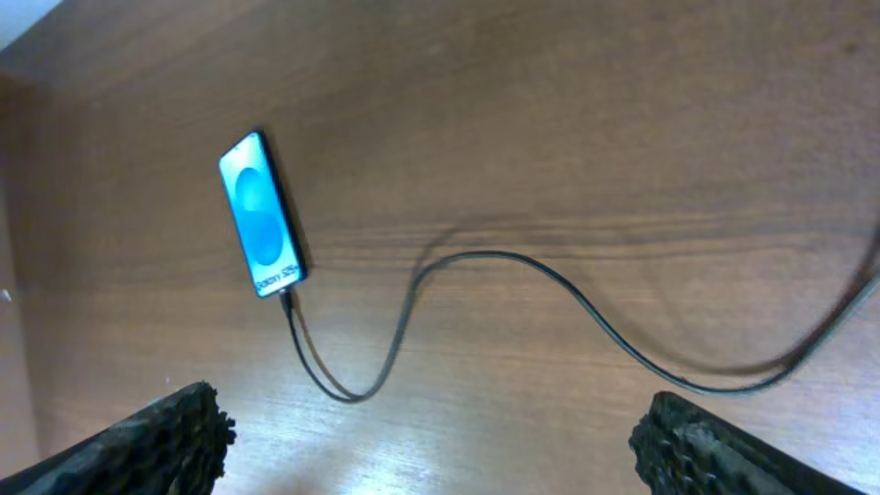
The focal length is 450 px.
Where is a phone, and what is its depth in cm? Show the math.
Position in the image: (261, 215)
Edge pixels: (239, 143), (283, 287)
Apparent size = sqrt((283 - 239)^2 + (287 - 143)^2) = 151 px
Actual size ≈ 15.6 cm
Distance = focal length * actual size / apparent size = 450 * 15.6 / 151 = 46.5 cm
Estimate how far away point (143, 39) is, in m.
0.55
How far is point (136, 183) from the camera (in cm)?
58.0
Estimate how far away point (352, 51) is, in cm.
38.7
